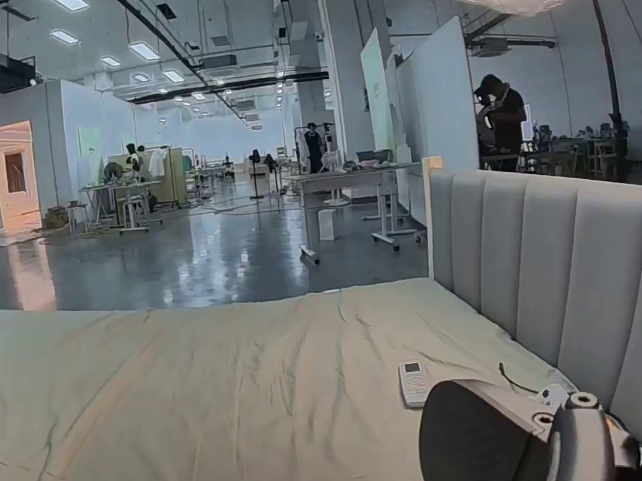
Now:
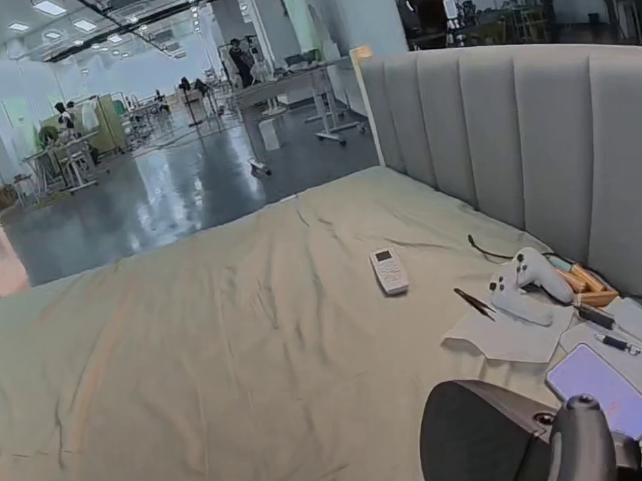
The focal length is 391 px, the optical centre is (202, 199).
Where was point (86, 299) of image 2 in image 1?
[110, 337]
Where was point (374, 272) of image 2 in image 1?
[399, 382]
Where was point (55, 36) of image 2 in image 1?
[143, 79]
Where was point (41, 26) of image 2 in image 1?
[132, 66]
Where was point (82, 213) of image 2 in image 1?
[125, 255]
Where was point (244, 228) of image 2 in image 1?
[281, 310]
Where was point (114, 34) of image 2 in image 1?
[198, 92]
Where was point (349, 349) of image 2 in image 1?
[356, 450]
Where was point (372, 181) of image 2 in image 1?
[417, 291]
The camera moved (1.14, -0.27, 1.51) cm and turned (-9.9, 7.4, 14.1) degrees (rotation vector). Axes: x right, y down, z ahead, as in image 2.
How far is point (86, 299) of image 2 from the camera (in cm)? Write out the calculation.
Same point in image 1: (110, 337)
Lens distortion: too large to triangulate
Estimated depth ~ 104.4 cm
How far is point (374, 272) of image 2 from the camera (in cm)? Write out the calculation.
Same point in image 1: (399, 382)
Lens distortion: too large to triangulate
Estimated depth ~ 70.5 cm
